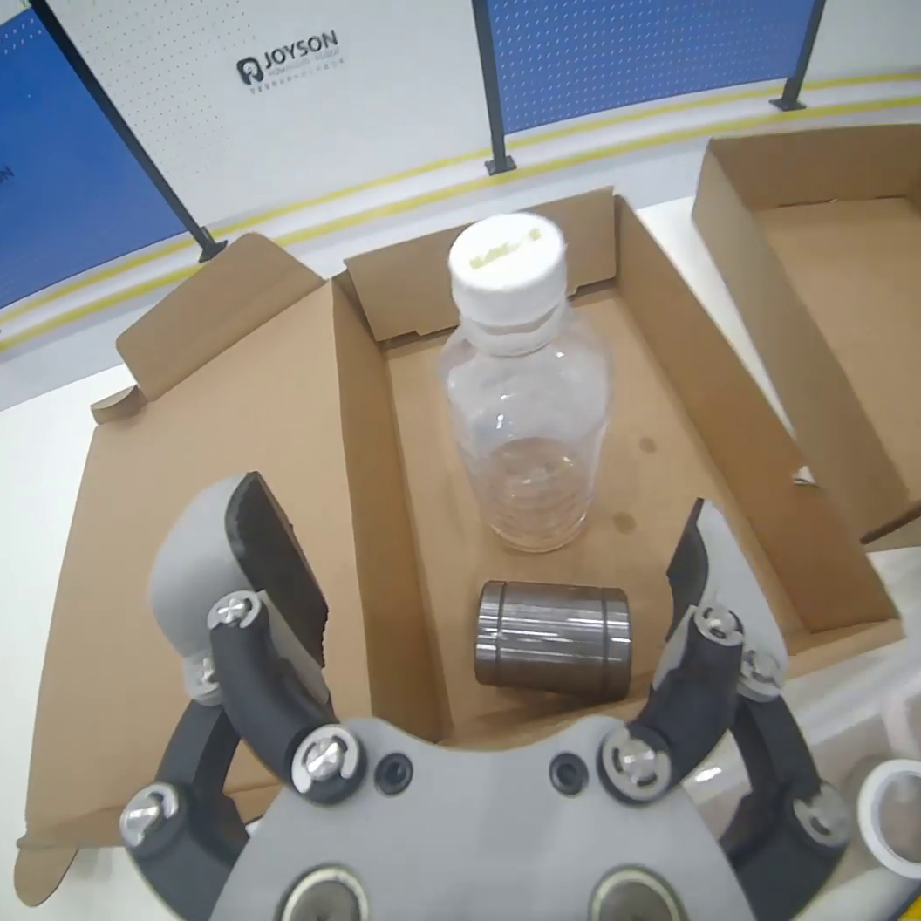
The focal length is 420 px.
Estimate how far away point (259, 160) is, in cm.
170.6
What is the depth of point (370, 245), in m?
1.755
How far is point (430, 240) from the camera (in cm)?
29.2
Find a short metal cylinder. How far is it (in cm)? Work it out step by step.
Location: (551, 642)
Endpoints: (475, 637), (631, 647)
Size in pixels = sqrt((631 - 475)**2 + (647 - 637)**2) = 156 px
Real size ~ 6.9 cm
Distance from the camera = focal length * real size / size in pixels = 420 * 6.9 / 156 = 18.6 cm
